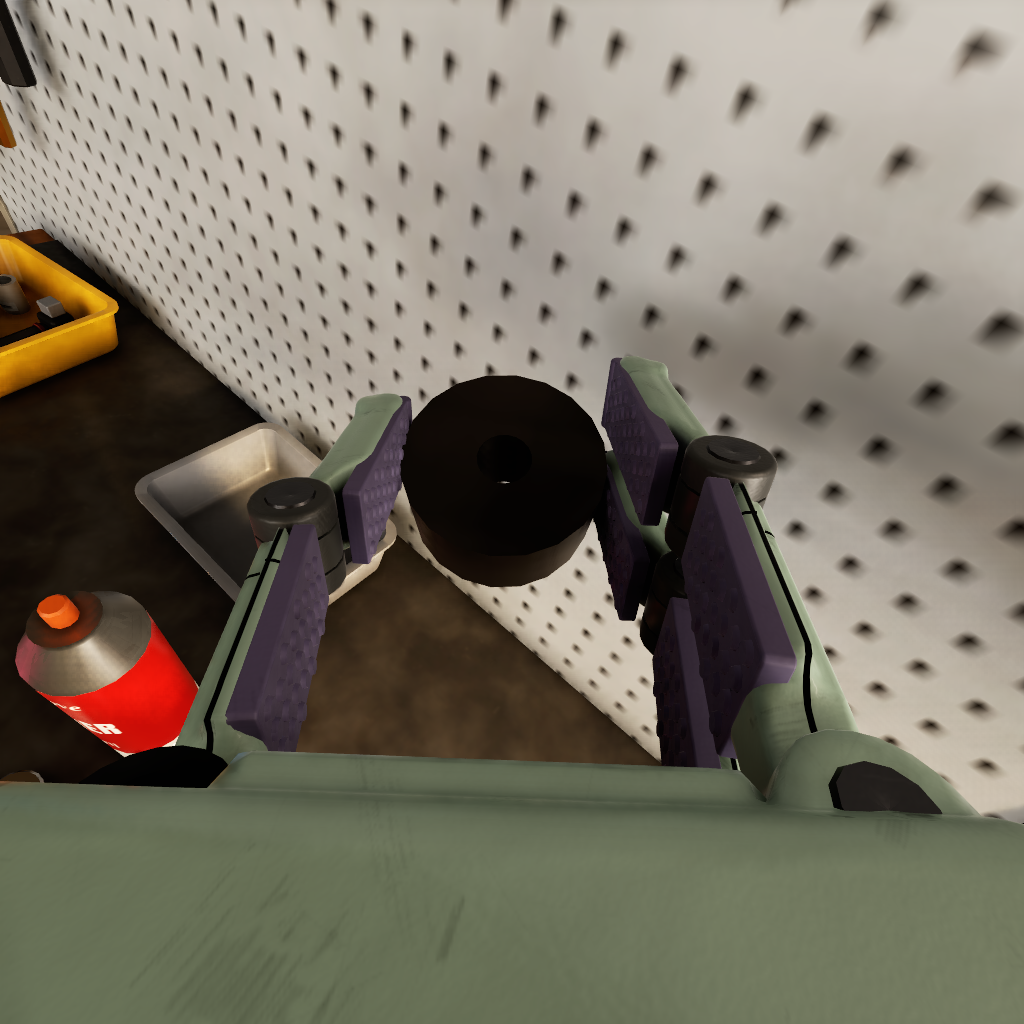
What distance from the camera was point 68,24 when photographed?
18.51 inches

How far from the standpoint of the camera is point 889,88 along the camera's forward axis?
6.86 inches

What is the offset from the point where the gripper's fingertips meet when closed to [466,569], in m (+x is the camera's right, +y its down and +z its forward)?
(-0.010, 0.027, 0.008)

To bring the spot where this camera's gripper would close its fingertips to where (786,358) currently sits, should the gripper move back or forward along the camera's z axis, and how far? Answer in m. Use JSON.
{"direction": "forward", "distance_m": 0.108}

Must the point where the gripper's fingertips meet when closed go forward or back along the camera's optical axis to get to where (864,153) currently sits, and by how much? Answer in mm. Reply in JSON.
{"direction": "forward", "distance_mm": 56}

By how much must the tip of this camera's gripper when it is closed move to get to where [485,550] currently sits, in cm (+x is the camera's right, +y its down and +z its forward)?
(-0.4, 2.1, -0.7)

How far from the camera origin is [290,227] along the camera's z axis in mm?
420

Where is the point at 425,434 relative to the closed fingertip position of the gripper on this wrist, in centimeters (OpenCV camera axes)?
(-2.0, -0.8, 0.5)

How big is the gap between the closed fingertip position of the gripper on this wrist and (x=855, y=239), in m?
0.174

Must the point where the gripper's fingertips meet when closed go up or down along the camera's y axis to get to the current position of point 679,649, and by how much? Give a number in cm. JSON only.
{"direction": "down", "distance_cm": 3.5}

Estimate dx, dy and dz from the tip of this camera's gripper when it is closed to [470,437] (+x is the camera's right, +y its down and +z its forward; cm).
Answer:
(-0.9, -0.7, 0.6)

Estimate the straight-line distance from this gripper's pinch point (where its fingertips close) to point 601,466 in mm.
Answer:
24

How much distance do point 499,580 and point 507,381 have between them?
5.3 centimetres

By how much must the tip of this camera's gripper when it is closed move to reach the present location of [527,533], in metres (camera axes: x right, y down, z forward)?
(0.005, 0.017, -0.005)

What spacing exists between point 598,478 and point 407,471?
4.7cm

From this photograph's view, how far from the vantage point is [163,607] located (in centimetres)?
49.0

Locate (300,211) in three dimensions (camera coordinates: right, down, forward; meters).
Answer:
(-0.160, -0.227, 0.402)

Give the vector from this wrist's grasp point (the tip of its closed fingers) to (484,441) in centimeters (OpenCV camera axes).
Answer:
(-0.5, -0.6, 0.5)

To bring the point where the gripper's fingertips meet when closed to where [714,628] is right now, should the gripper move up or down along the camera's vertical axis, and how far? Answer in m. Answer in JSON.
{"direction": "down", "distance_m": 0.027}

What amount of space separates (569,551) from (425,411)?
5.3 centimetres
